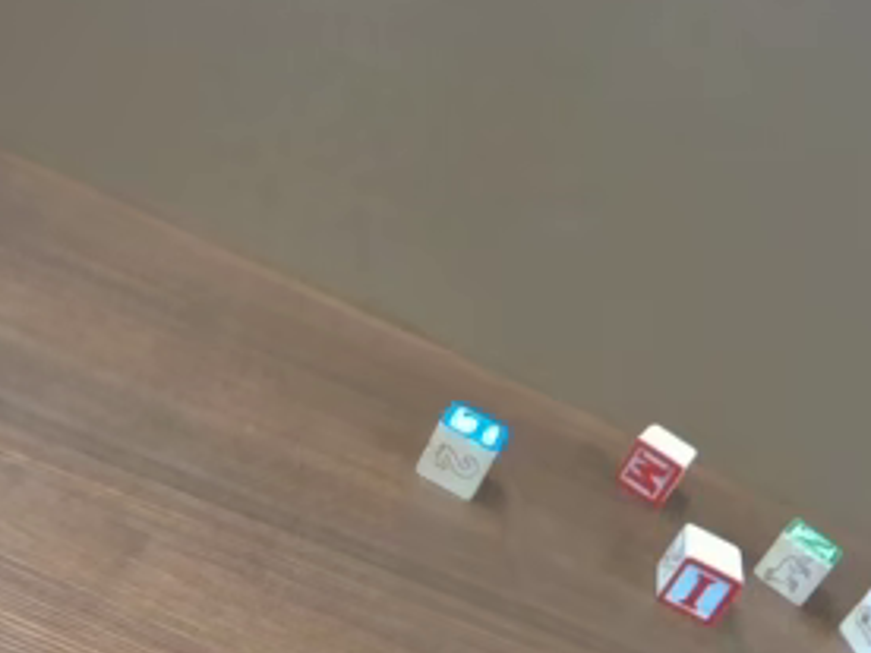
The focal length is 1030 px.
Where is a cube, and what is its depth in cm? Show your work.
Position in the image: (468, 440)
Edge pixels: (440, 487), (484, 414)
Size in pixels = sqrt((484 - 440)^2 + (487 - 414)^2) = 85 px
Real size: about 4.1 cm
Depth = focal length * real size / size in pixels = 1030 * 4.1 / 85 = 49.7 cm
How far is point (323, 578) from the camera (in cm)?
40.1
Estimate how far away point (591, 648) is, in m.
0.43
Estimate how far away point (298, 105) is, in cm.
57.9
